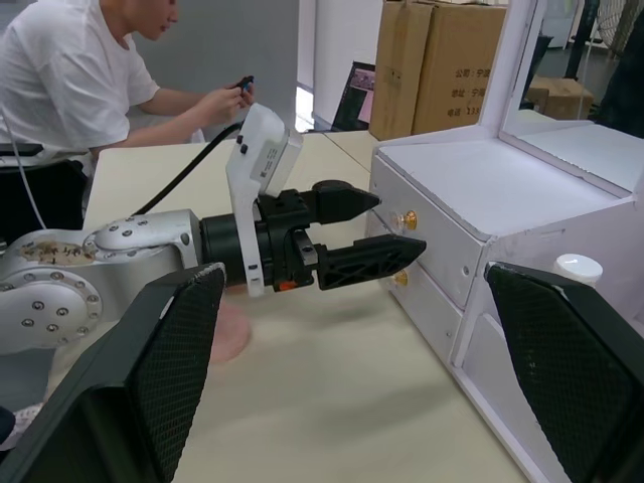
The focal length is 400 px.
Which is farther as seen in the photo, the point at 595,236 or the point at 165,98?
the point at 165,98

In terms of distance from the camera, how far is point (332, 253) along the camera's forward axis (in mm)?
264

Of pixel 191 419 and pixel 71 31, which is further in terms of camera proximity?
pixel 71 31

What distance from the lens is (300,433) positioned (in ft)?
0.81

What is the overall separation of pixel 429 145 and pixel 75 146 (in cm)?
86.4

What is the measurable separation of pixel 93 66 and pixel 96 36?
7.1cm

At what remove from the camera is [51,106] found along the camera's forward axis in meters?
0.88

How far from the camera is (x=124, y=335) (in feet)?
0.21

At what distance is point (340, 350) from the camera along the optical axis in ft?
0.99

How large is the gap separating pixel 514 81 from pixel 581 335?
34.4 centimetres

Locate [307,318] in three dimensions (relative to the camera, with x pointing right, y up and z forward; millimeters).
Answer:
(-14, -66, 329)

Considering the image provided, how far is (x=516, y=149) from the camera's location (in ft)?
1.15

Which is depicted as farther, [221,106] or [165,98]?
[165,98]

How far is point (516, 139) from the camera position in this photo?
35.2 cm

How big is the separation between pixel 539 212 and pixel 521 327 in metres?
0.19

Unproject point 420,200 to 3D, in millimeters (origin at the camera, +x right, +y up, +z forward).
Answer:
(68, 27, 284)

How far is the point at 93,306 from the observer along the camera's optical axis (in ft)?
0.71
